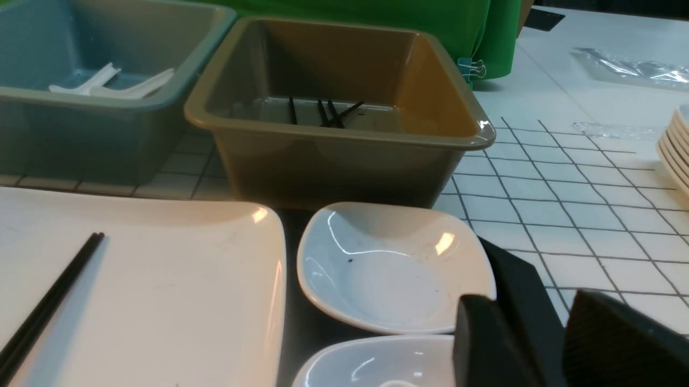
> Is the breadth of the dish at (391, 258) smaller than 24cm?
yep
